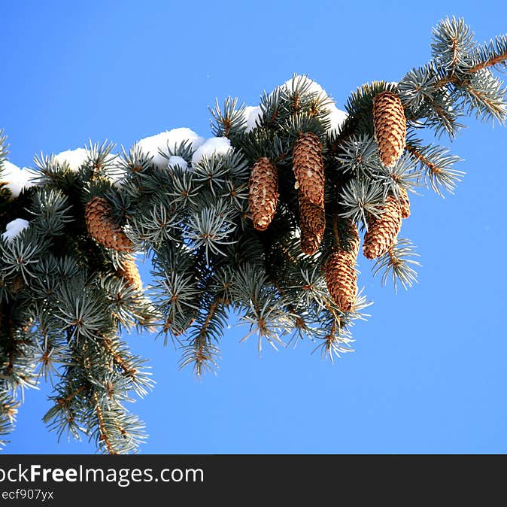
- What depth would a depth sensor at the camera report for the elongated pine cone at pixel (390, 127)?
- Roughly 1.23 metres.
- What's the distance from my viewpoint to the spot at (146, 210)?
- Roughly 1.35 metres.
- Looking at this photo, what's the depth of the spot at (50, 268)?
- Roughly 1.39 metres.
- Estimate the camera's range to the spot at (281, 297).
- Roughly 1.36 metres.
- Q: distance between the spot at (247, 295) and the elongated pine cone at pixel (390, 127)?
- Roughly 0.27 metres.
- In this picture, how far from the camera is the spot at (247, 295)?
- Roughly 1.32 metres.
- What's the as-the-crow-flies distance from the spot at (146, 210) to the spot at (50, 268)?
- Roughly 0.15 metres.
